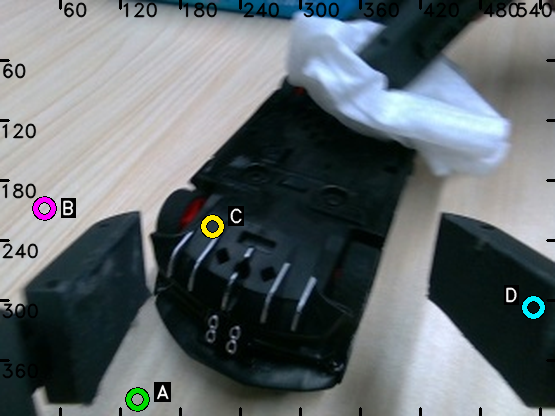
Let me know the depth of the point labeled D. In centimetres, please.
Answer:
6.9 cm.
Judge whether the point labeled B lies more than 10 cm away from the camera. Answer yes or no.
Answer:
Yes.
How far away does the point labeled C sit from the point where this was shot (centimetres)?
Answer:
9.6 cm.
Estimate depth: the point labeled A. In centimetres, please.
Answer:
11.9 cm.
